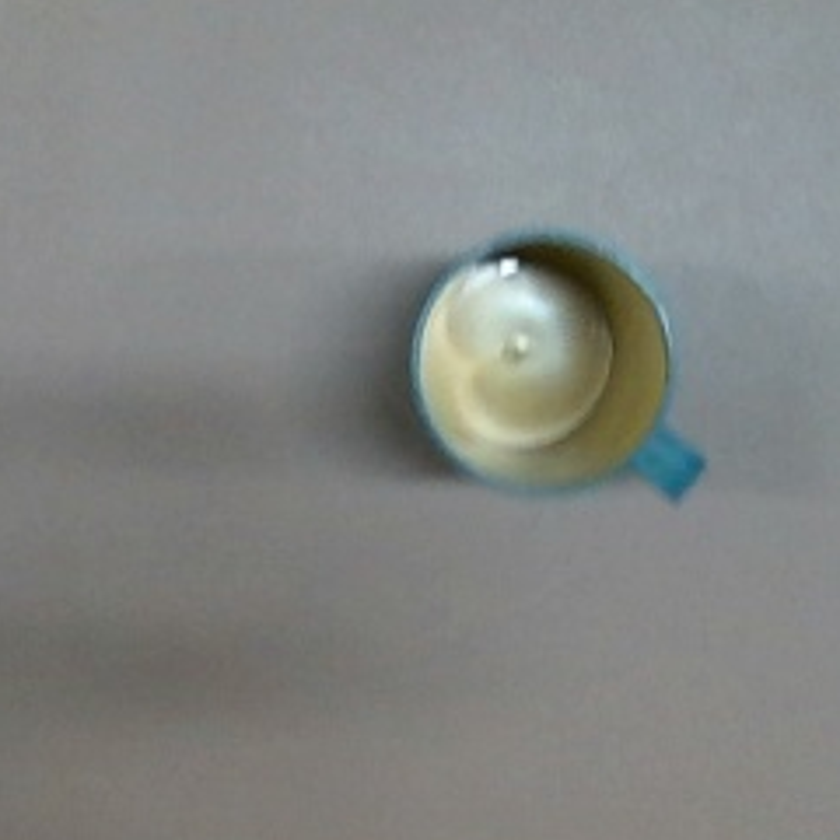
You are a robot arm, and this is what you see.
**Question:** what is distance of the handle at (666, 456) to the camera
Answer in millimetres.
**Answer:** about 494 mm

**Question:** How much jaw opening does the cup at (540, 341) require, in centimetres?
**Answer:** about 9.4 cm

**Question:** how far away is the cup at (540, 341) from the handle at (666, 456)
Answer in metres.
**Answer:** about 0.064 m

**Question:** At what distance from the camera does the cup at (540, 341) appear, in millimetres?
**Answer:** about 507 mm

